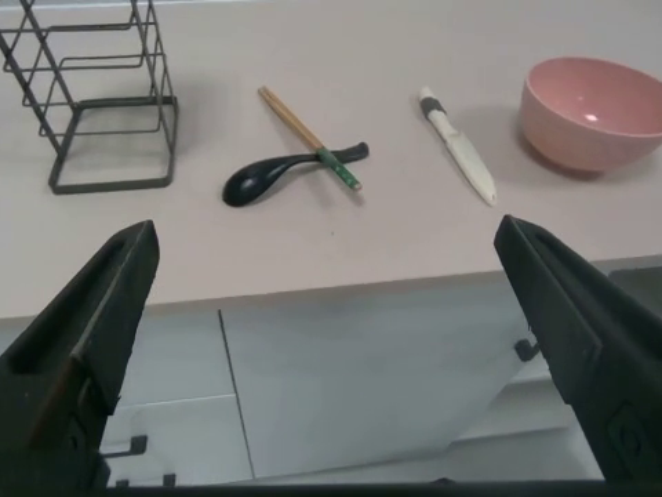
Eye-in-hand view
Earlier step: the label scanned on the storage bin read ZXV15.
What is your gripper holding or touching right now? My gripper isn't holding or touching anything.
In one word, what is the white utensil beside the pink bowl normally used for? Cutting
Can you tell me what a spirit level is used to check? A spirit level is used to check whether a surface is truly horizontal or vertical.
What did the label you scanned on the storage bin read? The storage bin's label read ZXV15.
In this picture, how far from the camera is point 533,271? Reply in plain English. That's 111 mm.
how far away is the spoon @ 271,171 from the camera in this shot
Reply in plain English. It's about 420 mm away.
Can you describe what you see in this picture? A light countertop holds a dark wire rack, a black spoon crossed with a wooden and green utensil, a white knife and a pink bowl, with cabinets below and my two dark gripper fingers in front.
